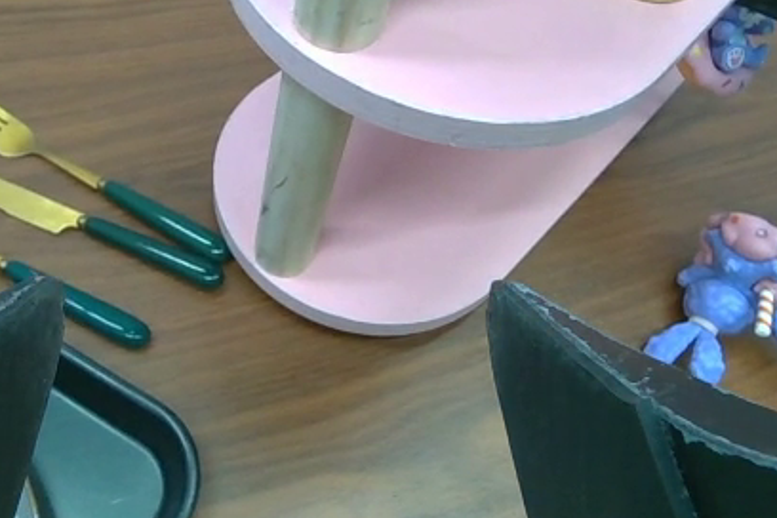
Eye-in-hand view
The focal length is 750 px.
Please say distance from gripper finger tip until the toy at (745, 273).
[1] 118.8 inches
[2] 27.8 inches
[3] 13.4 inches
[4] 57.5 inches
3
